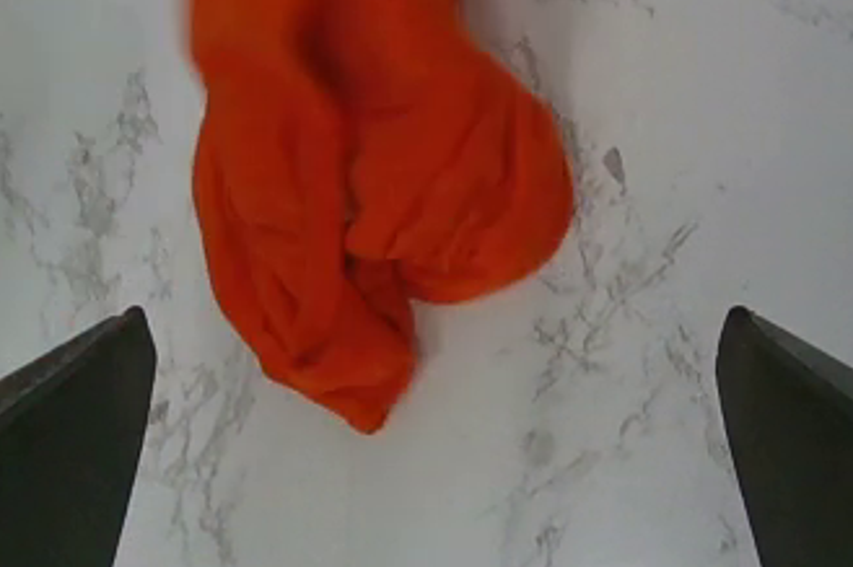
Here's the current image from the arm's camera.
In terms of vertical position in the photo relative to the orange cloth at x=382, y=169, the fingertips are further down.
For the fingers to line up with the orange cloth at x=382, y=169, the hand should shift 1.8 centimetres left.
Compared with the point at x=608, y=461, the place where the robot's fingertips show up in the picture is higher.
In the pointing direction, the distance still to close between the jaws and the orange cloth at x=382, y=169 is 15.4 centimetres.
